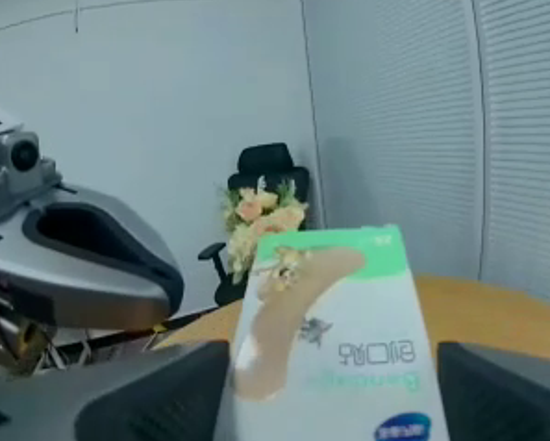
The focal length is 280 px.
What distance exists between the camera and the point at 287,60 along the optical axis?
167.5cm

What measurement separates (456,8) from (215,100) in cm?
138.2

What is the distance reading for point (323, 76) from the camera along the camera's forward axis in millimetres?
1358

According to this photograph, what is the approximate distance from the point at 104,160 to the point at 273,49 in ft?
4.07

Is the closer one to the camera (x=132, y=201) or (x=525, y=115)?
(x=525, y=115)

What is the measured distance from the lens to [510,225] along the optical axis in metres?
0.61

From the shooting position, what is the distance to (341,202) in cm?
148.6

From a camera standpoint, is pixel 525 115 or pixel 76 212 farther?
pixel 525 115

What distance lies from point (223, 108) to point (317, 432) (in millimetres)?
1784

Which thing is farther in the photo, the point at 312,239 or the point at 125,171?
the point at 125,171

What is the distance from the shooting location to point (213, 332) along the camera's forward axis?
632 mm

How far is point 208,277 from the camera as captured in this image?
1880 mm

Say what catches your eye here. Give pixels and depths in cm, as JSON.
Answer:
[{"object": "bandage box", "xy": [326, 358], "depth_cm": 8.5}]

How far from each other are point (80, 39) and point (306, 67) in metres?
1.36

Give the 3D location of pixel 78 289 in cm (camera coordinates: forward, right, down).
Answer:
(10.6, -8.2, 2.9)

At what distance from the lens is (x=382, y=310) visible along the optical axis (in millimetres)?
93

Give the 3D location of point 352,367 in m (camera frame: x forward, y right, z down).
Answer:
(0.081, 0.023, 0.047)

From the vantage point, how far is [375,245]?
108mm
